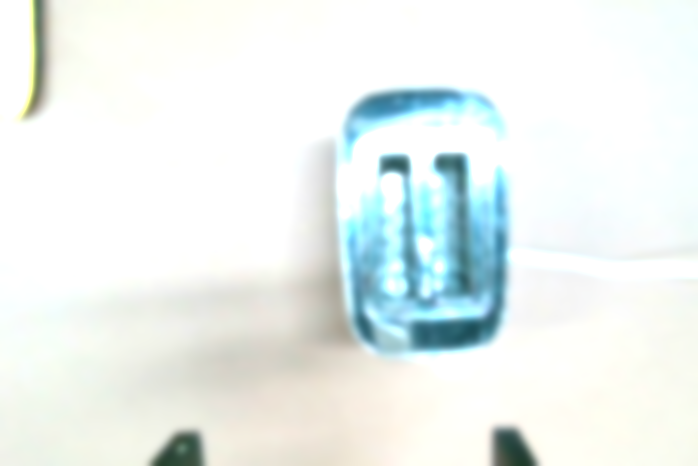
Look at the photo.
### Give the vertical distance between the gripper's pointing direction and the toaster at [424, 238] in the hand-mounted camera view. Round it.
Approximately 4 cm up.

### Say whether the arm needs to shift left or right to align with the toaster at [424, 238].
From what I can see, right.

